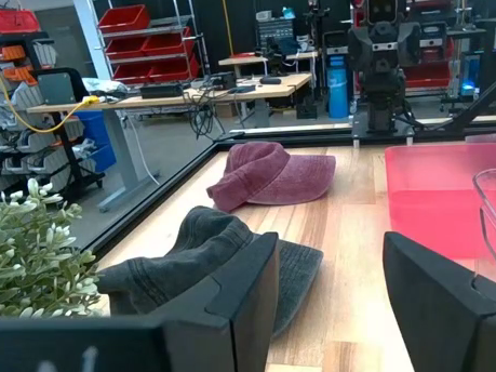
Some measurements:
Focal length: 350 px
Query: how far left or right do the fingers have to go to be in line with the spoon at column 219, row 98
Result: no spoon in view
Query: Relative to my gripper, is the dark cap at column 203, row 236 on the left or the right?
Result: left
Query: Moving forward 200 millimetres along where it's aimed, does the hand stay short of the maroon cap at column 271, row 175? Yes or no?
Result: yes
